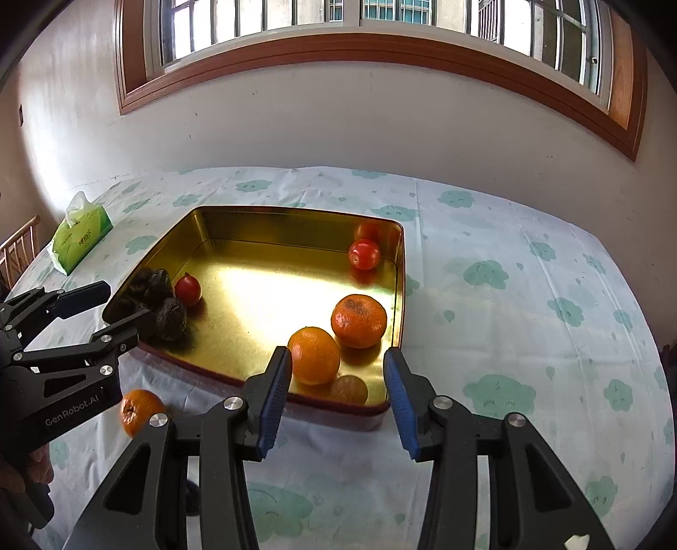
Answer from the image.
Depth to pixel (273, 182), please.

0.408 metres

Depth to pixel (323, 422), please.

0.158 metres

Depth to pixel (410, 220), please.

0.331 metres

